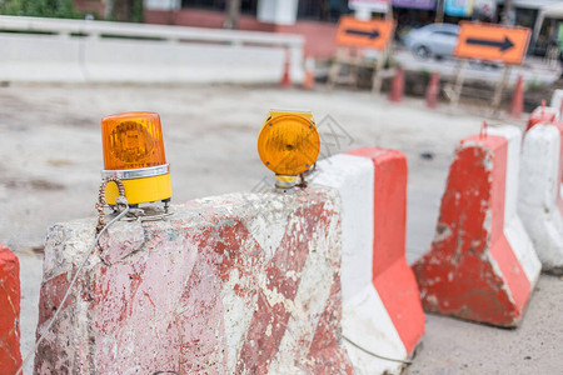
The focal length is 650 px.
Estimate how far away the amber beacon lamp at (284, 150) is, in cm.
246.5
